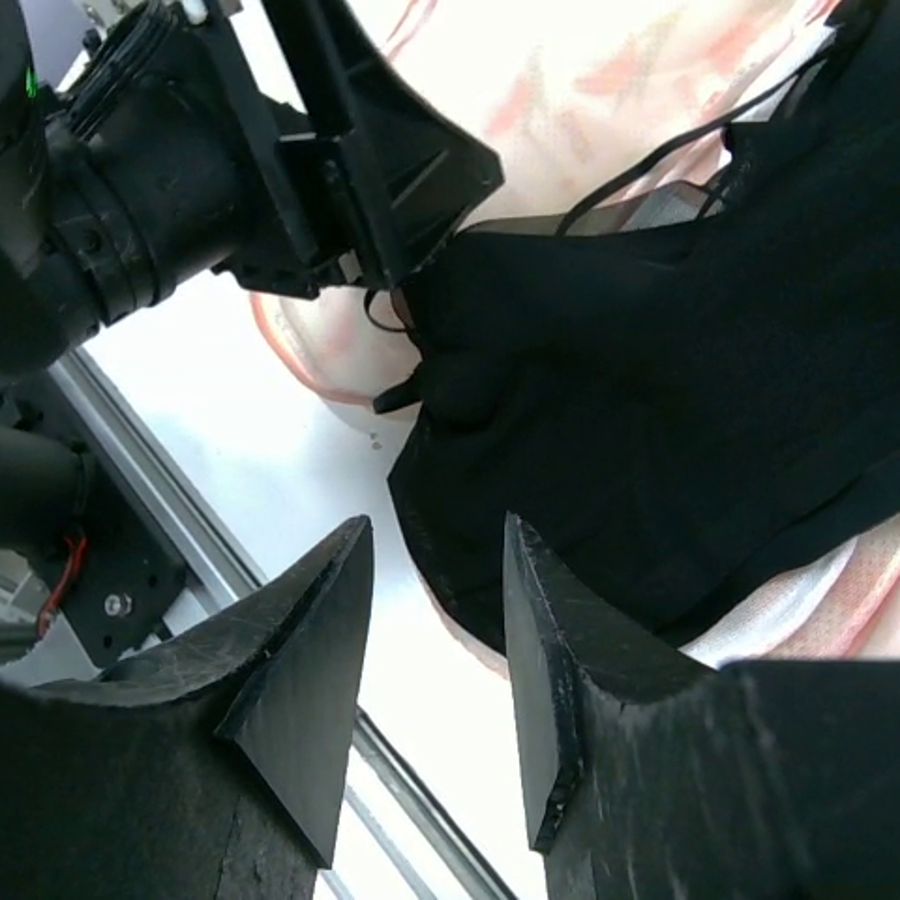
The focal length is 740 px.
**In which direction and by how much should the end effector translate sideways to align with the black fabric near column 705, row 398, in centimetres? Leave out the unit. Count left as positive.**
-8.4

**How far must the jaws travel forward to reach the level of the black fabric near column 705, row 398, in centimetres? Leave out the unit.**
8.4

